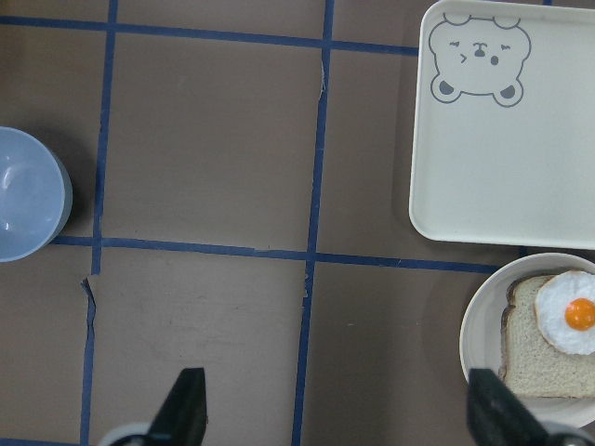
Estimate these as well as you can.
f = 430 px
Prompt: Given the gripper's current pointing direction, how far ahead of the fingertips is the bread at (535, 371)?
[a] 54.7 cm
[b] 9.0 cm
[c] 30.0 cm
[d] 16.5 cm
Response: c

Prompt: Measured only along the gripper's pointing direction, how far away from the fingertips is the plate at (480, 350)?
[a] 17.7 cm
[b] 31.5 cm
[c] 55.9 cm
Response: b

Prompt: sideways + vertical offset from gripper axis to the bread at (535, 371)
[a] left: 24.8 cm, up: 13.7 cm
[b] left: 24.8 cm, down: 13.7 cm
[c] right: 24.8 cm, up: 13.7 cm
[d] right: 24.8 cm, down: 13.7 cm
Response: d

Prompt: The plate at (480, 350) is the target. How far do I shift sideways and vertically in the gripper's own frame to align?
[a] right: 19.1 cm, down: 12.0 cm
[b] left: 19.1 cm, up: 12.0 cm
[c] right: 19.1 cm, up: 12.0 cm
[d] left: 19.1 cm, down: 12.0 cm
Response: a

